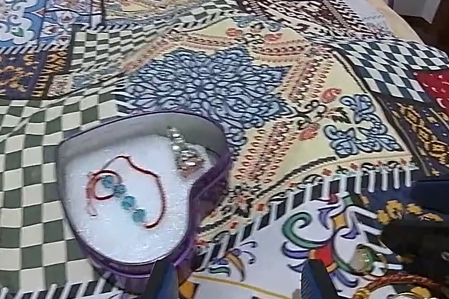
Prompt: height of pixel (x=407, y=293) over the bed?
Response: approx. 3.4 centimetres

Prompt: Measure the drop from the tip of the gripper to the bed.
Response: approx. 4.9 centimetres

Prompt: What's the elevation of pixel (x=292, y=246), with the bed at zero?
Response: approx. 3.1 centimetres

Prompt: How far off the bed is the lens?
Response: approx. 17.5 centimetres

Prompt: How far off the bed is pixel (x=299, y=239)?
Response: approx. 3.1 centimetres

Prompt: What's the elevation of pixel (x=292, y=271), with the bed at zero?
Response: approx. 3.3 centimetres

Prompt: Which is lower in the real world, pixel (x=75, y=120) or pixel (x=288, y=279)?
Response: pixel (x=75, y=120)

